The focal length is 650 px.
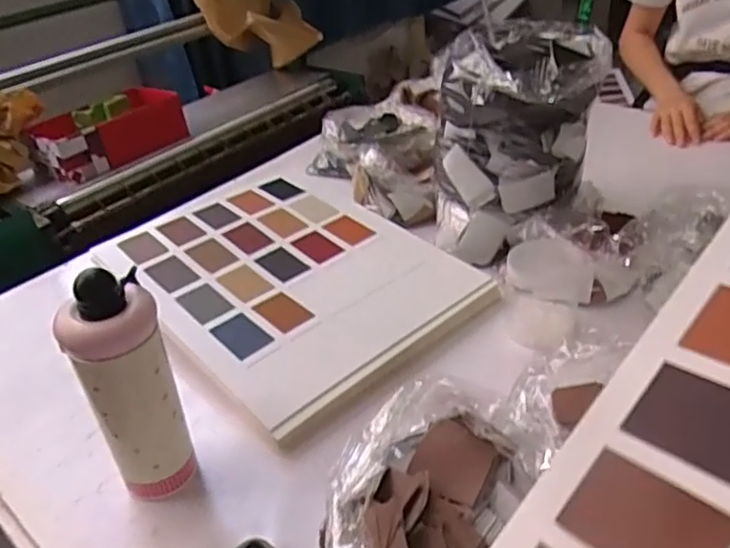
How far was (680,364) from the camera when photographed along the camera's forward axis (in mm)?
349

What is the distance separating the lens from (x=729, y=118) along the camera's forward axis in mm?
1106

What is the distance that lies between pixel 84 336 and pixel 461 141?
0.517m

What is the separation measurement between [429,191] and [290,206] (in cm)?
21.1

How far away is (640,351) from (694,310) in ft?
0.130

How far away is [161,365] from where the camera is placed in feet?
1.848

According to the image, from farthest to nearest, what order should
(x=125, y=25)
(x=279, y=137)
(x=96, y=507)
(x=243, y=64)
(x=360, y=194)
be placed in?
(x=243, y=64) > (x=125, y=25) > (x=279, y=137) > (x=360, y=194) > (x=96, y=507)

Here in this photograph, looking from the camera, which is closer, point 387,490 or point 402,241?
point 387,490

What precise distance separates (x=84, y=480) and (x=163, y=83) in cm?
151.3

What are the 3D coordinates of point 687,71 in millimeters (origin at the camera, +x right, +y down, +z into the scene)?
(649, -408, 1300)

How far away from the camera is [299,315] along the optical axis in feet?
2.555

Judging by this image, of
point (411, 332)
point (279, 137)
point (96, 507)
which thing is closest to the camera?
point (96, 507)

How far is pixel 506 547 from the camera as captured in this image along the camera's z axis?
1.074ft

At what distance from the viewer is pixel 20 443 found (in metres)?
0.706

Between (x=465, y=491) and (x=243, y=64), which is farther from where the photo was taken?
(x=243, y=64)

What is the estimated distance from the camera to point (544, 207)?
2.808 ft

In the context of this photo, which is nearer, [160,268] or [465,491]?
[465,491]

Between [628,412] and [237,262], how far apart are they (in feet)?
2.015

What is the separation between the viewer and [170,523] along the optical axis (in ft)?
1.967

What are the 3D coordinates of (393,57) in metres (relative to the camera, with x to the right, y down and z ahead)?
(0.119, -0.898, 2.684)

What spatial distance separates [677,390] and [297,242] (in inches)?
24.84

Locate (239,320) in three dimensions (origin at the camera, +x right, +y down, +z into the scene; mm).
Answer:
(-150, 55, 773)

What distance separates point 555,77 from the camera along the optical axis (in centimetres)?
75.9
